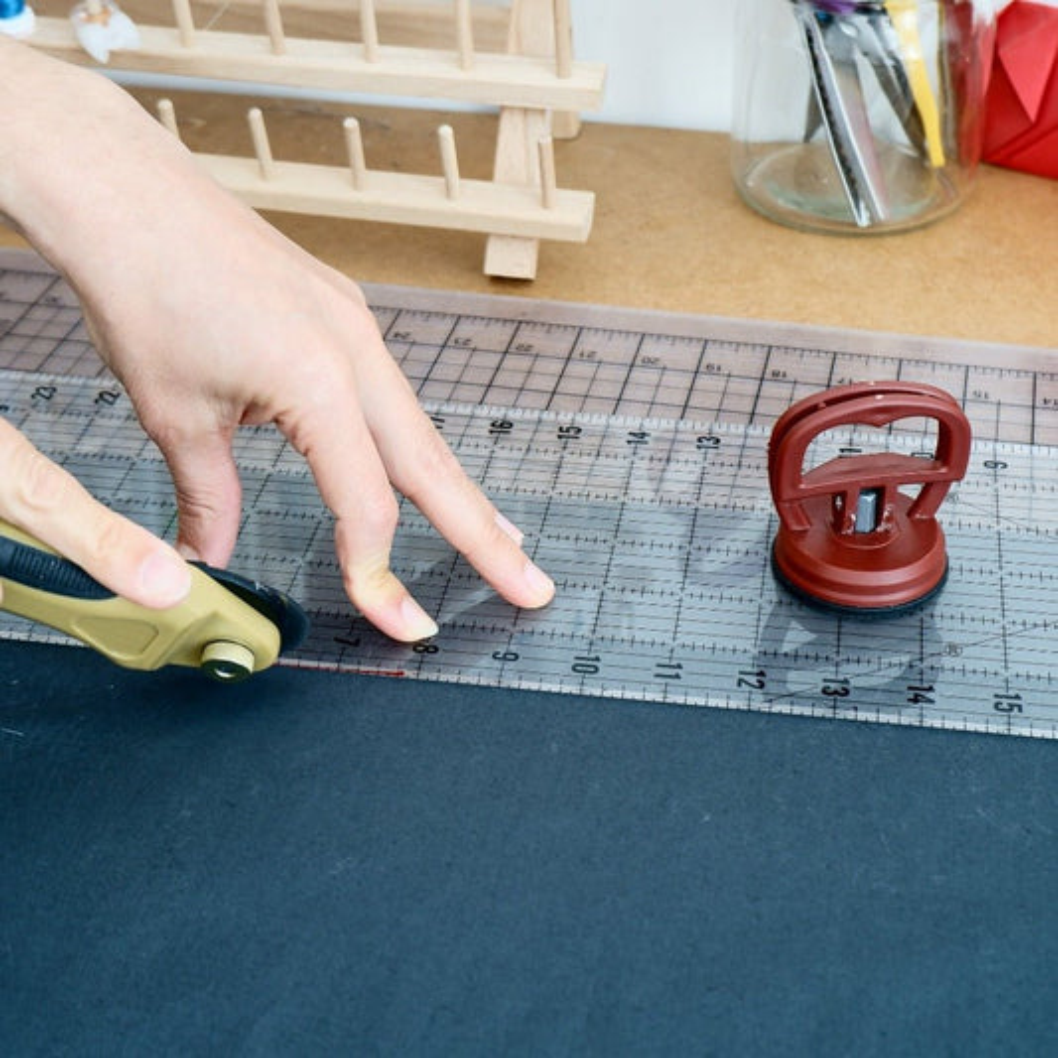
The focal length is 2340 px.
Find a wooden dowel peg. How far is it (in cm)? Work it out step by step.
Position in the image: (449, 159)
Endpoints: (443, 126), (453, 197)
Span in pixels = √((453 − 443)² + (197 − 126)²) = 72 px
Physical span ≈ 2.8 cm
Depth = focal length × physical span ÷ span in pixels = 2340 × 2.8 ÷ 72 = 91.0 cm
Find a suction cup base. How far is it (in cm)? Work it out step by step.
Position in the image: (856, 610)
Endpoints: (777, 580), (931, 600)
Span in pixels = √((931 − 777)² + (600 − 580)²) = 155 px
Physical span ≈ 5.2 cm
Depth = focal length × physical span ÷ span in pixels = 2340 × 5.2 ÷ 155 = 78.5 cm
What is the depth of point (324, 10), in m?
0.981
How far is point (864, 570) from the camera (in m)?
0.769
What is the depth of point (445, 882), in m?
0.697
